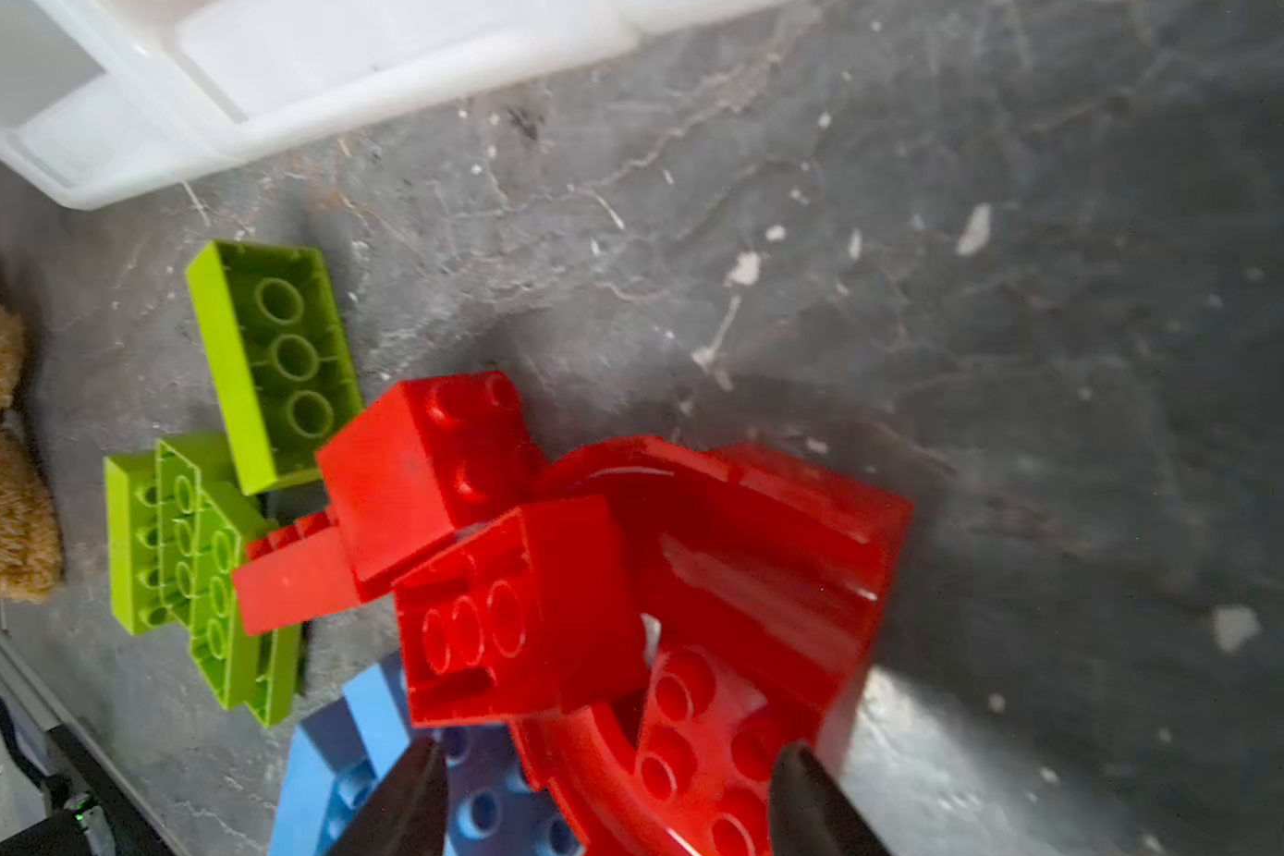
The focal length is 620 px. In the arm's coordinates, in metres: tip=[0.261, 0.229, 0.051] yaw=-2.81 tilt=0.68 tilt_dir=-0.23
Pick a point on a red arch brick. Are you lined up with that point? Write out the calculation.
Red arch brick: at (731, 724)
Going straight down, the gripper lands at: (673, 722)
Gap right in the image: about 0.010 m
Gap up in the image: about 0.002 m
Image right, in the arm's axes = (cos(yaw), sin(yaw)) = (cos(-2.81), sin(-2.81)) = (-0.946, -0.326)
Image up, in the arm's axes = (-sin(yaw), cos(yaw)) = (0.326, -0.946)
Move = gap right * image right + gap up * image up = 0.010 * (-0.946, -0.326) + 0.002 * (0.326, -0.946) = (-0.009, -0.005) m
New position = tip + move = (0.261, 0.229) + (-0.009, -0.005) = (0.252, 0.224) m
Distance to move = sqrt((-0.009)^2 + (-0.005)^2) = 0.010 m
Lined up (within 0.02 m)? 0.010 < 0.02, so yes
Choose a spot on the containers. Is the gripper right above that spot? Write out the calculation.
Containers: at (355, 21)
Going straight down, the gripper lands at: (673, 722)
Gap right in the image: about -0.057 m
Gap up in the image: about 0.113 m
Image right, in the arm's axes = (cos(yaw), sin(yaw)) = (cos(-2.81), sin(-2.81)) = (-0.946, -0.326)
Image up, in the arm's axes = (-sin(yaw), cos(yaw)) = (0.326, -0.946)
Move = gap right * image right + gap up * image up = -0.057 * (-0.946, -0.326) + 0.113 * (0.326, -0.946) = (0.091, -0.088) m
New position = tip + move = (0.261, 0.229) + (0.091, -0.088) = (0.352, 0.141) m
Distance to move = sqrt(0.091^2 + (-0.088)^2) = 0.127 m
Lined up (within 0.02 m)? 0.127 >= 0.02, so no
